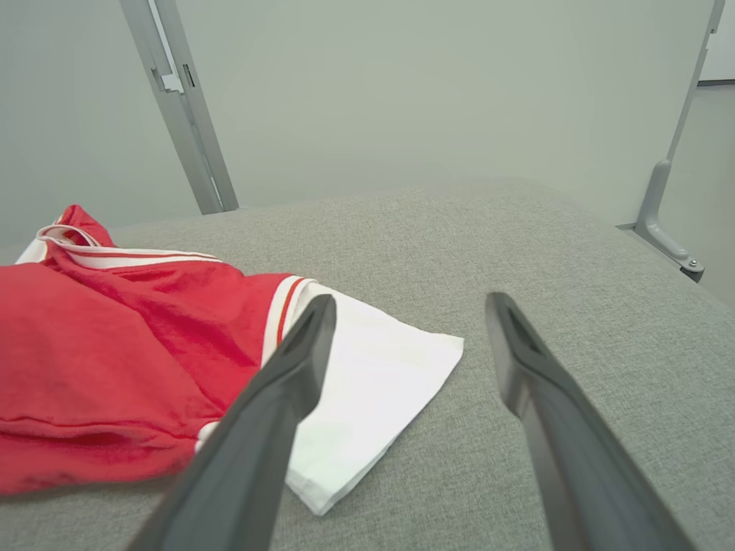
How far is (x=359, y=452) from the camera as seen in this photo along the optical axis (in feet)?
0.598

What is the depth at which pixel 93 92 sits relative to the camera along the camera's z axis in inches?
25.03

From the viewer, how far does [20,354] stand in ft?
0.676

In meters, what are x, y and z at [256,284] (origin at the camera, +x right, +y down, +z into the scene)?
(-0.078, 0.006, 0.274)

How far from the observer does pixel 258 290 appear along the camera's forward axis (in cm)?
26.6

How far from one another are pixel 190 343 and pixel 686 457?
274mm

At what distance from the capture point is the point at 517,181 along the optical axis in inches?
18.61

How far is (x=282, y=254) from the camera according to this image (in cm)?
34.9

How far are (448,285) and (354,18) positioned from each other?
1.807 feet

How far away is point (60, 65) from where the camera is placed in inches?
24.01

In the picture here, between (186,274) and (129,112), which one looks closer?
(186,274)

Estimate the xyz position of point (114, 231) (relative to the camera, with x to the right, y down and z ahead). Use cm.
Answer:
(-28.7, -5.0, 44.6)

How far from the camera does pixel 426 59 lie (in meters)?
0.659

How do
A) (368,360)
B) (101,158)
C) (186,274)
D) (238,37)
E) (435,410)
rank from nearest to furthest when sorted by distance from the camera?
(435,410) < (368,360) < (186,274) < (238,37) < (101,158)

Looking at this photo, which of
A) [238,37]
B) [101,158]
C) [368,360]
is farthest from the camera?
[101,158]

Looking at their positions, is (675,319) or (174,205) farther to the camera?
(174,205)

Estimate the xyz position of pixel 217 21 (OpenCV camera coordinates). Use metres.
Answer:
(-0.239, -0.404, 0.606)

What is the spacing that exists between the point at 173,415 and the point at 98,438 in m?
0.037

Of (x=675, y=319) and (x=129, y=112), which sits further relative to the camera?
(x=129, y=112)

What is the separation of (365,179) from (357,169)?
0.027m

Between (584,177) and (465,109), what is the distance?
0.330 meters

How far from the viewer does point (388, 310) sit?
0.271 metres

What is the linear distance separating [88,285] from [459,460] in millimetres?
263
